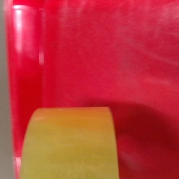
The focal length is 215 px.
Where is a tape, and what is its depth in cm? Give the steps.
Location: (70, 171)
Edges: (20, 175), (118, 175)
Size in pixels = 118 − 20 = 98 px
True size ≈ 5.5 cm
Distance = focal length × true size / size in pixels = 215 × 5.5 / 98 = 12.1 cm
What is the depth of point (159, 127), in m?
0.16
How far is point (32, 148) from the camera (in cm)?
13.1
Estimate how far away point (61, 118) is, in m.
0.15
